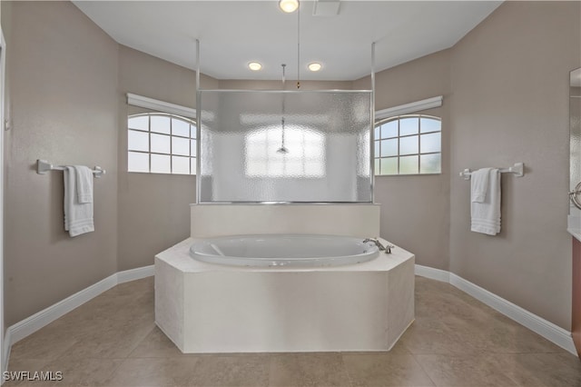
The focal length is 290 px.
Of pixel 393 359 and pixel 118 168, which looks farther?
pixel 118 168

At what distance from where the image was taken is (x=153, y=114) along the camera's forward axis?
10.4 ft

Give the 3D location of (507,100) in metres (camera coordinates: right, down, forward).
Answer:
(1.69, -0.72, 2.25)

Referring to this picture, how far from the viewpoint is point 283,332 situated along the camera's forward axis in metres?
1.68

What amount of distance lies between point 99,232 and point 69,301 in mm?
625

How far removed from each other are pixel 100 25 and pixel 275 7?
63.0 inches

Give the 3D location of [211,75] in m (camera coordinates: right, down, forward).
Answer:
(-0.99, -1.48, 3.64)

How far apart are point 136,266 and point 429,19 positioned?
11.9ft

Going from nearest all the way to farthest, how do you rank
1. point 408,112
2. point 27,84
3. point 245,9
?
point 27,84
point 245,9
point 408,112

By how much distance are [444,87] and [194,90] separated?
9.11ft

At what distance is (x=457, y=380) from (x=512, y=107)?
1952 millimetres

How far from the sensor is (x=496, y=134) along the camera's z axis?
93.0 inches

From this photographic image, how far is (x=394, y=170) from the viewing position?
3473 mm

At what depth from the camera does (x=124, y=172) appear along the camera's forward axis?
2920 mm

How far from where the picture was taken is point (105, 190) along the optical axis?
2719 mm

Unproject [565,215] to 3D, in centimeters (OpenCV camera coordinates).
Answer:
(173, 14, 182)

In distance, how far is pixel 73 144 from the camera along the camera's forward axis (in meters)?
2.30

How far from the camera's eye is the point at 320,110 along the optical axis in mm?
2719

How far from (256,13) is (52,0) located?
1474 millimetres

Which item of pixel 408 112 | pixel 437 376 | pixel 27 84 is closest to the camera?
pixel 437 376

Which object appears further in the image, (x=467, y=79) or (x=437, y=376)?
(x=467, y=79)

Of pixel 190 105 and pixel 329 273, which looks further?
pixel 190 105

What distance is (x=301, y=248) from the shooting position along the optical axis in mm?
2562
